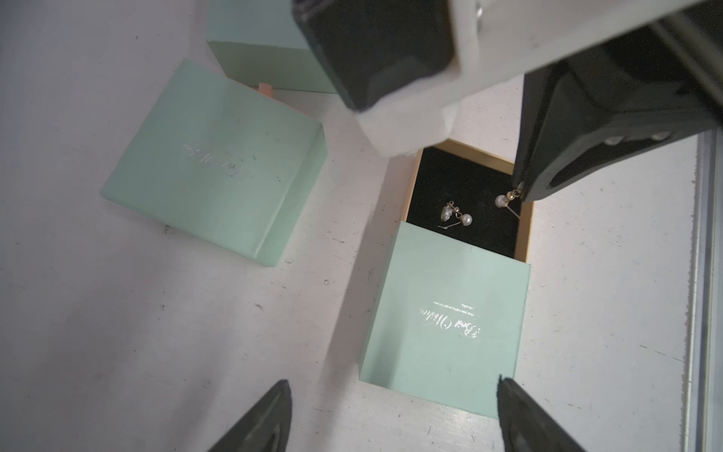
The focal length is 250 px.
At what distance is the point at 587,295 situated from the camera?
20.4 cm

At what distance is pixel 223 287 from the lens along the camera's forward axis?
0.170 metres

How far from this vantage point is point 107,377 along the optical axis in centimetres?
15.4

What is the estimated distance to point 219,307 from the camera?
168mm

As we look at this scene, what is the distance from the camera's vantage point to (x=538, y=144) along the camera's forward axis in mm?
113

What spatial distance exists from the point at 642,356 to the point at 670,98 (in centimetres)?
22.7

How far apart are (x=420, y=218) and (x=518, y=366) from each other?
4.93 inches

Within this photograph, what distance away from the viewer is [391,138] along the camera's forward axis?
79mm

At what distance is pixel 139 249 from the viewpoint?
0.552ft

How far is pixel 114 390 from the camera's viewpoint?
15.3 centimetres

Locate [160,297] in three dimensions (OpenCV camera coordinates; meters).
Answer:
(-0.138, 0.040, 0.165)

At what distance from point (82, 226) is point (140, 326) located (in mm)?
74

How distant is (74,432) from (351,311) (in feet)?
0.567

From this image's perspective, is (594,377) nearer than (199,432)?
No

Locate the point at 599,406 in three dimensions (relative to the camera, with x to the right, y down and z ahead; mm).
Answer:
(173, 124, 191)

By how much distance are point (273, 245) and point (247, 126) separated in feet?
0.219

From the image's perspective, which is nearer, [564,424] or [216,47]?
[216,47]

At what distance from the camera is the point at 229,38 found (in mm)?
155

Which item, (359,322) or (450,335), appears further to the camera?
(359,322)

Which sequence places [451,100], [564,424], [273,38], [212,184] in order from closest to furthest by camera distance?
[451,100] < [212,184] < [273,38] < [564,424]

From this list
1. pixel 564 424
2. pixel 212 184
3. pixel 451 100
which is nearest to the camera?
pixel 451 100

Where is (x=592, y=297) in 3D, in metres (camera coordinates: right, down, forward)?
(0.179, 0.049, 0.205)

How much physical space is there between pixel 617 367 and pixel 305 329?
0.243m
